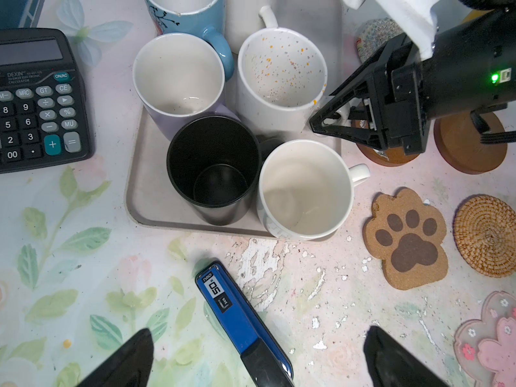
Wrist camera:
gripper advance to level with the pink flower at column 467, row 350: 10.9 cm
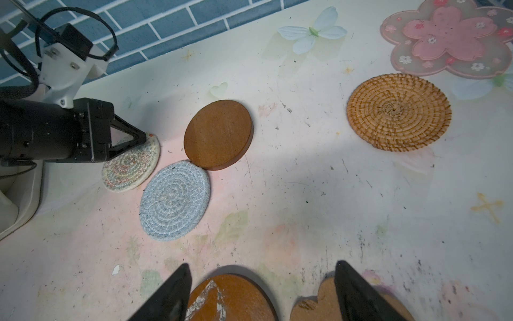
gripper advance to level with the light blue woven round coaster at column 175, row 198: 14.6 cm
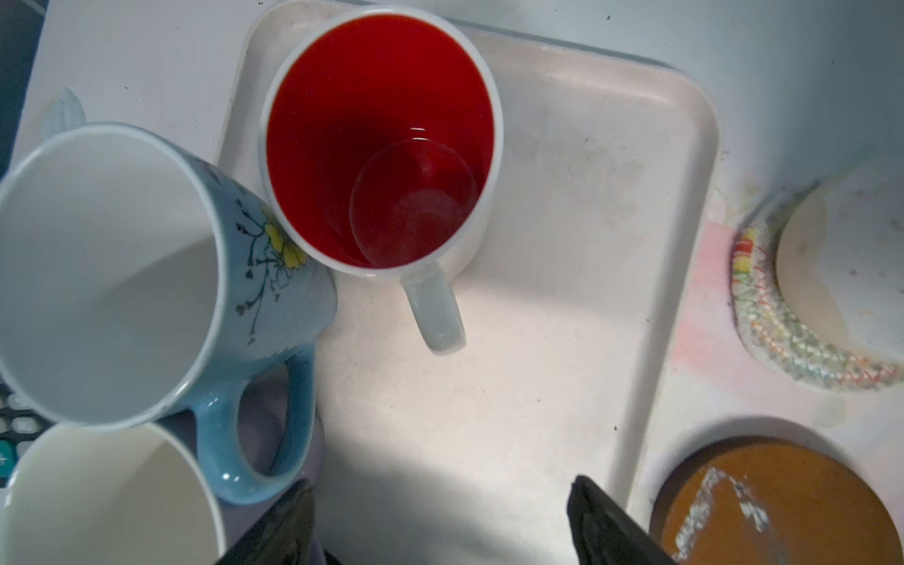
gripper advance to level with the light blue mug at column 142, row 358: 4.4 cm
